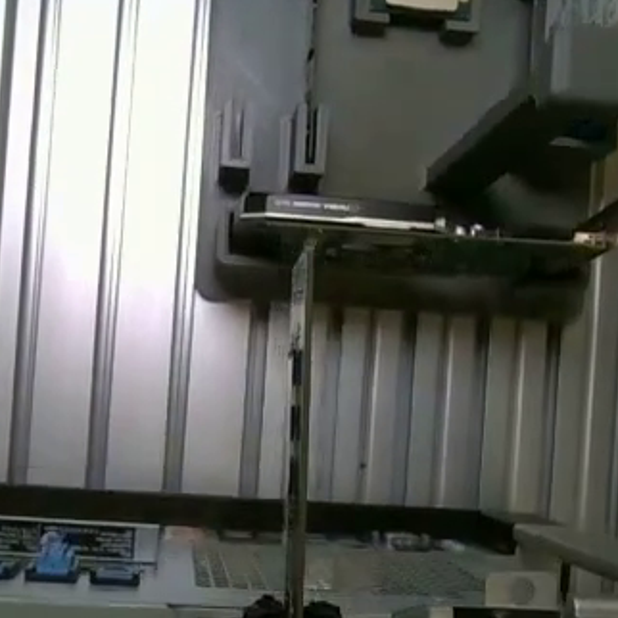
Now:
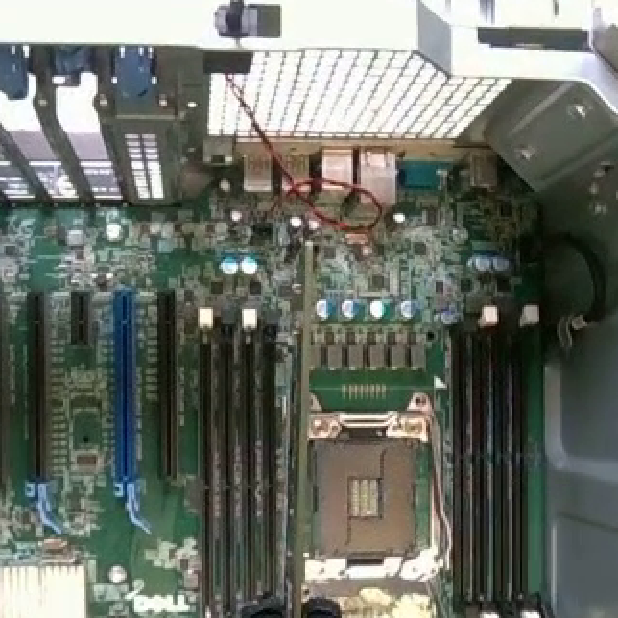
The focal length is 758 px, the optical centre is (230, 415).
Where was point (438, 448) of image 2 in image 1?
out of view
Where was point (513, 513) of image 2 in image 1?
out of view
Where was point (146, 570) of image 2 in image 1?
out of view
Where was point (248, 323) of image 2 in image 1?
out of view
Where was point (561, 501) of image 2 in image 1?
out of view
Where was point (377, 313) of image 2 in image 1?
out of view
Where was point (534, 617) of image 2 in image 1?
out of view
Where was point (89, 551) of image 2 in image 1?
out of view
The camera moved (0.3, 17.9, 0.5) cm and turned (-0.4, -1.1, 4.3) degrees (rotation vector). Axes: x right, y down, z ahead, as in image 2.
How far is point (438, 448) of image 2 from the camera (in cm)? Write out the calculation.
Same point in image 1: out of view, so can't triangulate
Estimated depth ≈ 37.2 cm
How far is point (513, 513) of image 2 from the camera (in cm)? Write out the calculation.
Same point in image 1: out of view, so can't triangulate
Estimated depth ≈ 37.4 cm
